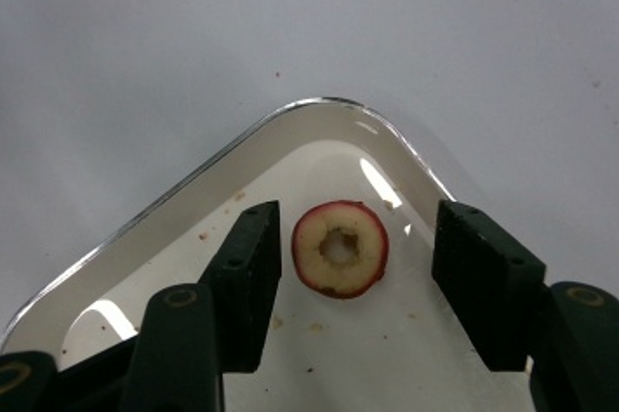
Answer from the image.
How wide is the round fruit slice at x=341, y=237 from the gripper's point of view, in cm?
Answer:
2.8 cm
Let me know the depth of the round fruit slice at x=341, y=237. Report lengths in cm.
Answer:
11.1 cm
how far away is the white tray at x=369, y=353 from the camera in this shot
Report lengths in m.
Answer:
0.123 m
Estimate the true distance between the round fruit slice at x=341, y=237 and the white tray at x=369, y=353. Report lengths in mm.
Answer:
42 mm
